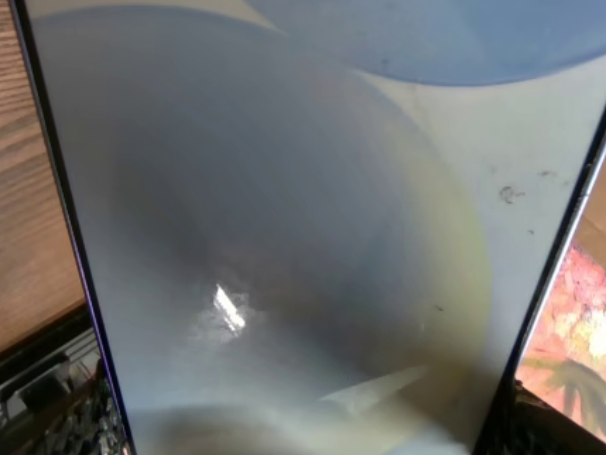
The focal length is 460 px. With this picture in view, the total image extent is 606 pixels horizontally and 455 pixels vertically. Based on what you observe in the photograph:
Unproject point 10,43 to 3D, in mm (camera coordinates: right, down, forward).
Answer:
(-90, -57, 143)

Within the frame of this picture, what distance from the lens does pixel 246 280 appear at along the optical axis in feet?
0.242

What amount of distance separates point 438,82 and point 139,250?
5.0 cm

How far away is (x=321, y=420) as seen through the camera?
88mm

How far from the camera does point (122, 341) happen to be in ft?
0.263

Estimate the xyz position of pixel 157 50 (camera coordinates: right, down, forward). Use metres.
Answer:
(-0.018, -0.022, 0.058)

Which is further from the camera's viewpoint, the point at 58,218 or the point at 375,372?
the point at 58,218

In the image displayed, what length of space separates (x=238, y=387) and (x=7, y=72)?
133mm

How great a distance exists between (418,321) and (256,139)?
3.9 centimetres

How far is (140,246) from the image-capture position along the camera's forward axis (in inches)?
2.81

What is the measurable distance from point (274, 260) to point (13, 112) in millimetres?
142

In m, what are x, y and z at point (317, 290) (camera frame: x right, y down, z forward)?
(0.002, 0.010, 0.074)

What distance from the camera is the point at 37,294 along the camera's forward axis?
278mm

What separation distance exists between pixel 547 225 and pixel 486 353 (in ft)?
0.082

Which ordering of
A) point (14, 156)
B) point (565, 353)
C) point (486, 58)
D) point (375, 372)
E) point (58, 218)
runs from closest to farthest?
point (486, 58) < point (375, 372) < point (14, 156) < point (58, 218) < point (565, 353)

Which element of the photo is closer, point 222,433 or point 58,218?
point 222,433

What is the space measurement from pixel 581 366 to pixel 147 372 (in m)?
1.096

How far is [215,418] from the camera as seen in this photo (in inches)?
3.50

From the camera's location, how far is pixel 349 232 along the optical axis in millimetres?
69

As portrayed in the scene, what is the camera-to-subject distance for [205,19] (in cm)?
5.7

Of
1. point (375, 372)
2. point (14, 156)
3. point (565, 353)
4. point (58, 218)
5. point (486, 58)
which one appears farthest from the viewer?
point (565, 353)

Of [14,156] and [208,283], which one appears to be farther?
[14,156]

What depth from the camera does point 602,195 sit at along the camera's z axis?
0.787 metres
